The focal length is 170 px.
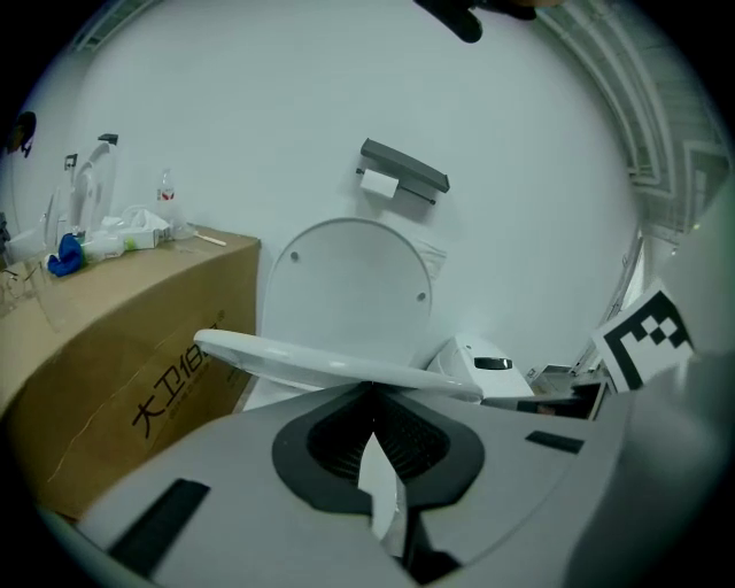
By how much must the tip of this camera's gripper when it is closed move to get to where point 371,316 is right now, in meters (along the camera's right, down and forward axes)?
(-0.003, -0.007, 0.259)

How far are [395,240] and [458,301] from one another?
1.831ft

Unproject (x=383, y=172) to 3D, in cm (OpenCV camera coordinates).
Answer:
(4.3, -38.5, 47.9)

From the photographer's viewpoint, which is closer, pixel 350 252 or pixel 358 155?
pixel 350 252

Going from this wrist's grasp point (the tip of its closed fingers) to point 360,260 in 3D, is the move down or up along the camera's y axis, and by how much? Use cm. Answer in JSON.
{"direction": "up", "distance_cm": 12.1}

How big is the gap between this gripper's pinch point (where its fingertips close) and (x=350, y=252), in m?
0.261

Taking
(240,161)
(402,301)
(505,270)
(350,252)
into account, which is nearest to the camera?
(350,252)

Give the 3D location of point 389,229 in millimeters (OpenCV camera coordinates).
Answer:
(40, -127, 321)

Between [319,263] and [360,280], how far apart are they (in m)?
0.087

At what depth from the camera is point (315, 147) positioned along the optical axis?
1.478ft

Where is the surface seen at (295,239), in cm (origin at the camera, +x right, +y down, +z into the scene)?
(-14.3, -10.8, 31.3)

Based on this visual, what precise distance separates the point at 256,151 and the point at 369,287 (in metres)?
0.621

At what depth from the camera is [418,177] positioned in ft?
1.475

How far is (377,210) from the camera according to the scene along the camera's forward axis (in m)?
0.561

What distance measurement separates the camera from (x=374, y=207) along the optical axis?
0.556 m

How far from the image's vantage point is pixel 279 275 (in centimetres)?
32.7

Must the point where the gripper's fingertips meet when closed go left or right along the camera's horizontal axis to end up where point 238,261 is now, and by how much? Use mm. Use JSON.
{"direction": "left", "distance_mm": 412}

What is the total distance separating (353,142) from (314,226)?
394 mm

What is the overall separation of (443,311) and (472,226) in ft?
1.263

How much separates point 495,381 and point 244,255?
97.1cm

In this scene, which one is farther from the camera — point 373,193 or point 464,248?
point 464,248

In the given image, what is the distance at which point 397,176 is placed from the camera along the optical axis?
0.507m

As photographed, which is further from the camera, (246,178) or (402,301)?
(246,178)

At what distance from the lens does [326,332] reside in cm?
37.3

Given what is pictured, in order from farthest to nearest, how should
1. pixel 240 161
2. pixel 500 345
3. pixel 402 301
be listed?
pixel 500 345 > pixel 240 161 > pixel 402 301

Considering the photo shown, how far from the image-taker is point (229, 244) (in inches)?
17.66

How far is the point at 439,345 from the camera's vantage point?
0.835 meters
